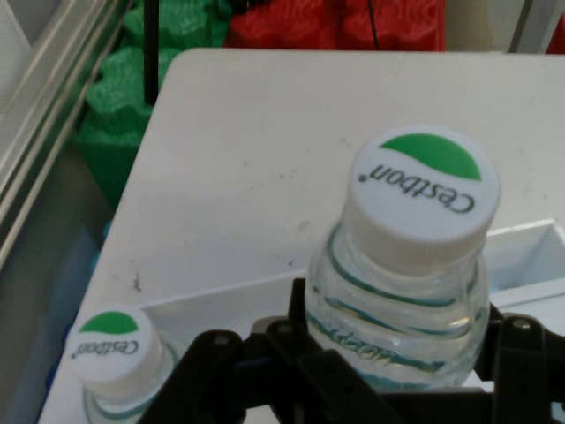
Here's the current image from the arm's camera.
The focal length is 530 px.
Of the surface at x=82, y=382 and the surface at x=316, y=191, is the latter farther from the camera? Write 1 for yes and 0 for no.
1
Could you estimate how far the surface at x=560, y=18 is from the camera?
108.7 centimetres
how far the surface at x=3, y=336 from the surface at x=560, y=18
113.5 centimetres
